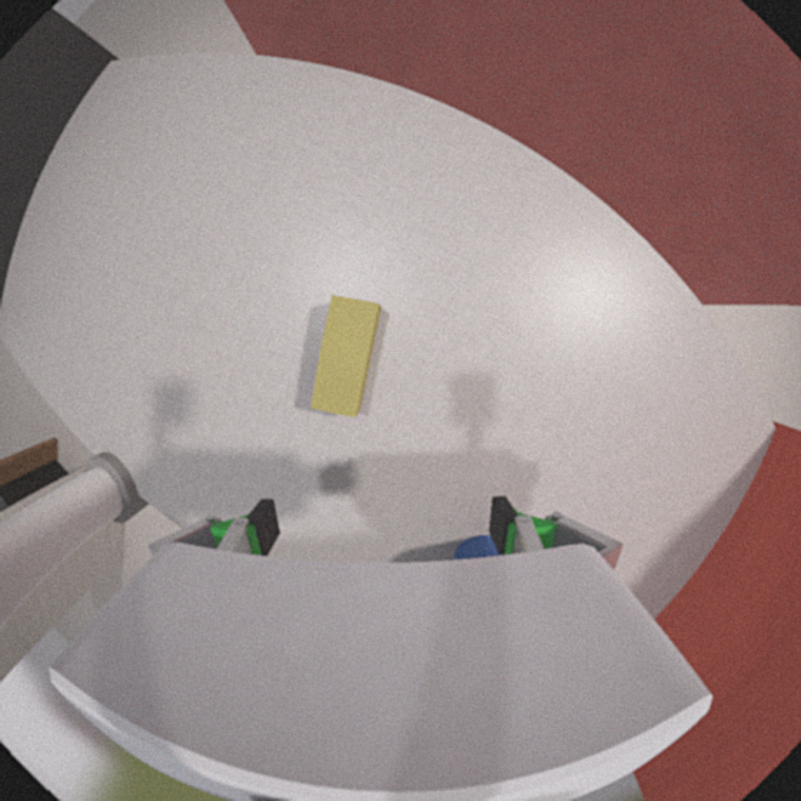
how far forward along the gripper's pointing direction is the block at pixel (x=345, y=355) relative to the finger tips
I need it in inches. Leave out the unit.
3.7
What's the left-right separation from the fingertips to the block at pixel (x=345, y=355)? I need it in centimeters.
2.9 to the left
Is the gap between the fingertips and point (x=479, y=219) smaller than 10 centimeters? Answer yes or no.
No
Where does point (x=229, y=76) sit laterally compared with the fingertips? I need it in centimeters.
17.7 to the left
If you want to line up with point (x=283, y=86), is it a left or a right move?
left
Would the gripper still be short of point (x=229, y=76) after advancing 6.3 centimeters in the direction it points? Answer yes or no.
Yes
